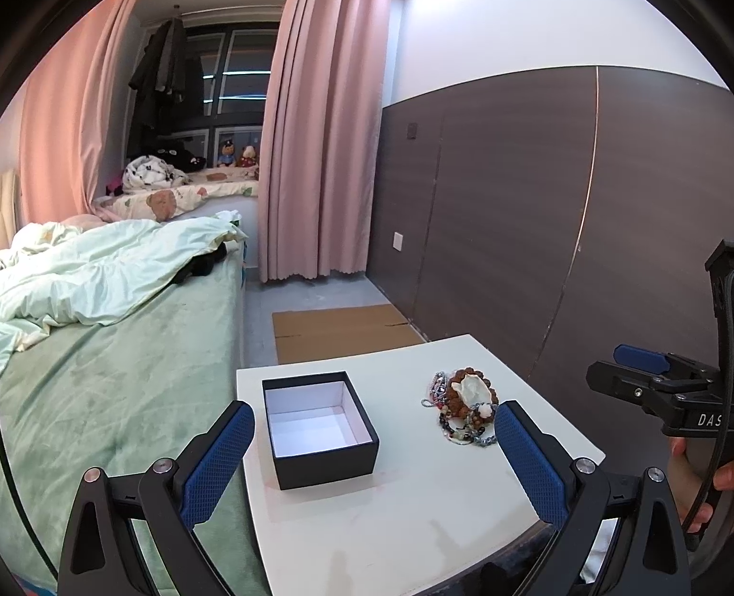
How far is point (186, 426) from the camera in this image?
0.966 ft

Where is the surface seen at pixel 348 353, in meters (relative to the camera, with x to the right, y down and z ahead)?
(-0.080, 0.237, 1.232)

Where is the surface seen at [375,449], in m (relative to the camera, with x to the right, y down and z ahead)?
(0.008, 0.148, 0.260)

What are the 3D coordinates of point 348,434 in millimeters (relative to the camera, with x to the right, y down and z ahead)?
(-23, 164, 327)

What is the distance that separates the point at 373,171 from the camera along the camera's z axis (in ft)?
5.652

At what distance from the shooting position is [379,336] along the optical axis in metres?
1.379

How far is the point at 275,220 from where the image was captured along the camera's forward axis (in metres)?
1.606

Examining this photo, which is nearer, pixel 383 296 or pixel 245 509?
pixel 245 509

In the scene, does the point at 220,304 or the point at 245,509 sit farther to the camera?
the point at 220,304

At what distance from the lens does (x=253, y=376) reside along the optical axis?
0.404 meters

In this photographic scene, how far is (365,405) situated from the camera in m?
0.377

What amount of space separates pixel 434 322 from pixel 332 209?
91.9 centimetres

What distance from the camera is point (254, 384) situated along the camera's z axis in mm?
386

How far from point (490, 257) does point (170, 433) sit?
99.8 centimetres

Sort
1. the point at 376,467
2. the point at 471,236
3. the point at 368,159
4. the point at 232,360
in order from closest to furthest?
the point at 376,467 → the point at 232,360 → the point at 471,236 → the point at 368,159

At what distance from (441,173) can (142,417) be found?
1.284 m

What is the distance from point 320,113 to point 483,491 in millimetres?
1758

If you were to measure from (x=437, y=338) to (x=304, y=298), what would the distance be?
803 mm

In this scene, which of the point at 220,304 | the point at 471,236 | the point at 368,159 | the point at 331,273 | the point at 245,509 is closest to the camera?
the point at 245,509

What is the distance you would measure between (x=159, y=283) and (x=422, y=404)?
2.213 feet

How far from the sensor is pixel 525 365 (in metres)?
0.812

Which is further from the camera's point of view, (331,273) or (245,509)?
(331,273)

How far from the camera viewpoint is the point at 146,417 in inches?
11.22
